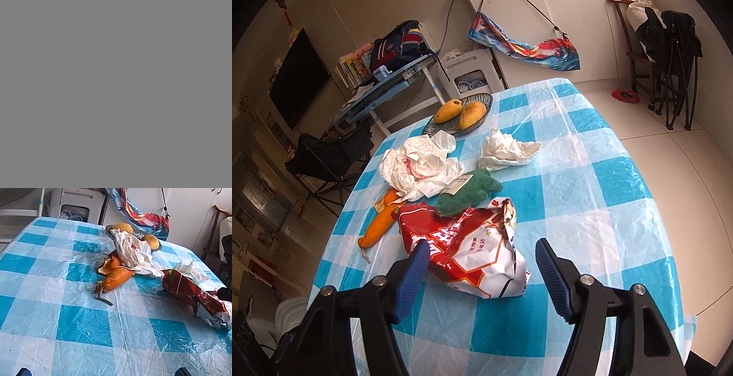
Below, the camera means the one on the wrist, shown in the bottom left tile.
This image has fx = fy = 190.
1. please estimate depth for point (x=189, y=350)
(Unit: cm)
20.1
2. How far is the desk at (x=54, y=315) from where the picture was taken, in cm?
19.0
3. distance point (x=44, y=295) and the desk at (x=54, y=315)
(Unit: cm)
3.8
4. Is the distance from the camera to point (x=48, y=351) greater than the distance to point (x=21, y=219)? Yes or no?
No
